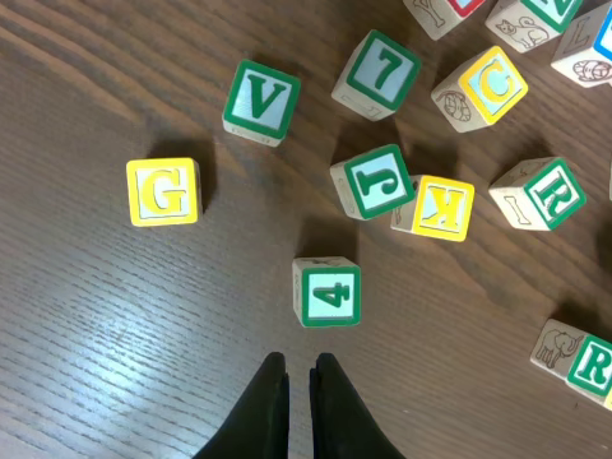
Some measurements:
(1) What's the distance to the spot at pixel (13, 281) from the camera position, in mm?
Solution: About 208 millimeters from the camera.
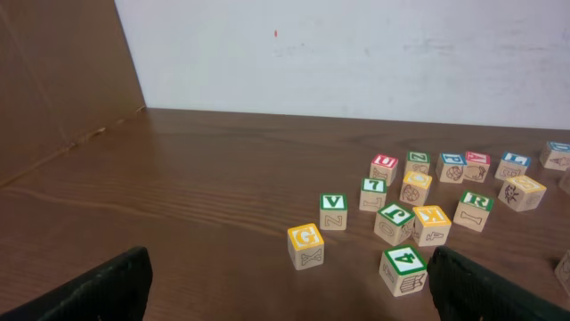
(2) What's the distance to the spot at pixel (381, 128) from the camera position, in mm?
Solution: About 563 millimeters from the camera.
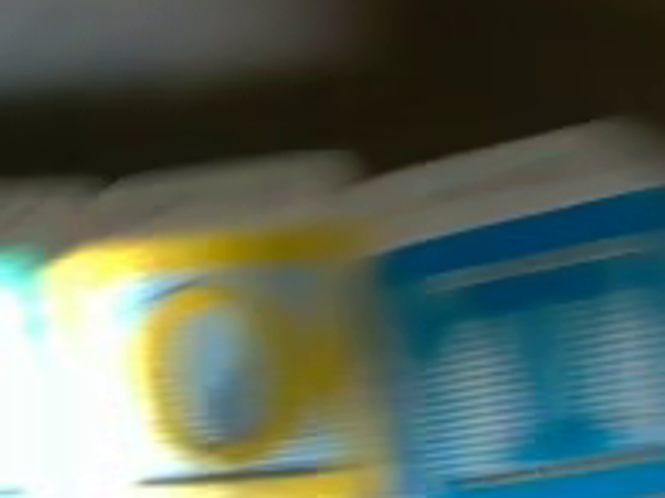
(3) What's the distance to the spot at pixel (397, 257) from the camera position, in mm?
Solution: About 106 millimeters from the camera.
